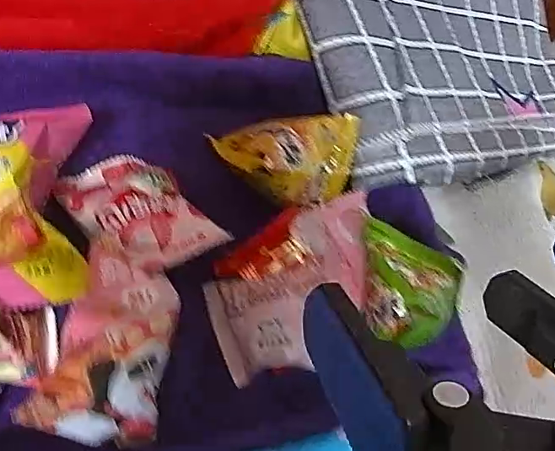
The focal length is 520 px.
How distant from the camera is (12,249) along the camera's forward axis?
0.610 feet

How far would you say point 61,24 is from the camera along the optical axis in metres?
0.234

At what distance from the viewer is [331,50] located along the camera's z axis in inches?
12.19

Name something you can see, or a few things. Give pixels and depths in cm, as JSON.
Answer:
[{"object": "snack packets", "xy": [116, 243], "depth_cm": 22.0}, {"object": "purple cloth", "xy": [150, 91], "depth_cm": 27.7}]

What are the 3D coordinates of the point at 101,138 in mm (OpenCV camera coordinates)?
(-95, -47, 266)

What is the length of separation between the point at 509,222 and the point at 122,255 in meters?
0.348

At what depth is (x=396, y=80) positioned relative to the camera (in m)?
0.328

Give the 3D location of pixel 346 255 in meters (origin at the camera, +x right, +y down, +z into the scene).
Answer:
(0.039, 0.017, 0.288)

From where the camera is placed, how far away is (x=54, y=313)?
206mm

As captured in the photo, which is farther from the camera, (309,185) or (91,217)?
(309,185)

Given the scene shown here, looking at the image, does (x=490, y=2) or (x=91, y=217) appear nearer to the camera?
(x=91, y=217)

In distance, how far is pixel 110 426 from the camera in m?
0.182

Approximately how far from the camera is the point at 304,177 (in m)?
0.274

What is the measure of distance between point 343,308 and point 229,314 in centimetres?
15.0

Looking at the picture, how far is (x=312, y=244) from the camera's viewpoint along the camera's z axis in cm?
28.1

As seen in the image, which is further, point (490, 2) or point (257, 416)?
point (490, 2)

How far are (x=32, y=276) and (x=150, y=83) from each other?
12.9 cm
